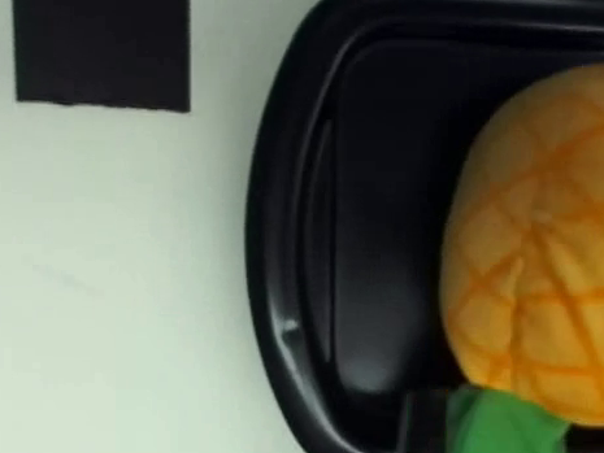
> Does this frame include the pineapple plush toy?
Yes.
